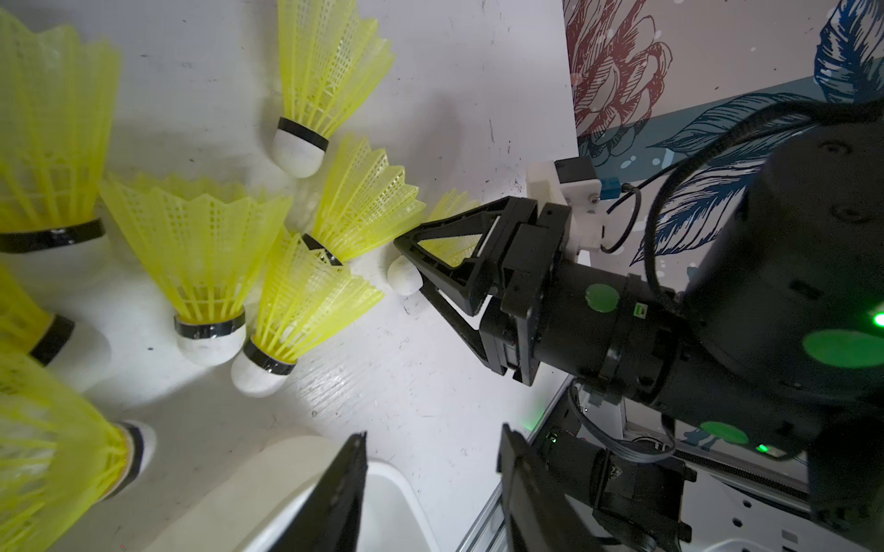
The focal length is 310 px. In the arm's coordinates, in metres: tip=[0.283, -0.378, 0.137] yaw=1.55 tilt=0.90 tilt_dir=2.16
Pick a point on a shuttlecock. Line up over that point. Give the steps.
Shuttlecock: pixel (200, 232)
Going straight down, the gripper lands at: (288, 364)
Error right in the picture ~ -0.047 m
Error up in the picture ~ 0.063 m
Picture right, in the arm's axes = (cos(yaw), sin(yaw)) = (cos(1.55), sin(1.55)) = (0.021, 1.000)
Picture up, in the arm's axes = (-sin(yaw), cos(yaw)) = (-1.000, 0.021)
Move = error right * picture right + error up * picture up = -0.047 * (0.021, 1.000) + 0.063 * (-1.000, 0.021) = (-0.064, -0.046) m
New position = tip + move = (0.283, -0.378) + (-0.064, -0.046) = (0.219, -0.424) m
Length of the move = sqrt((-0.064)**2 + (-0.046)**2) = 0.079 m
Lined up before the move (within 0.02 m)? 0.079 >= 0.02, so no
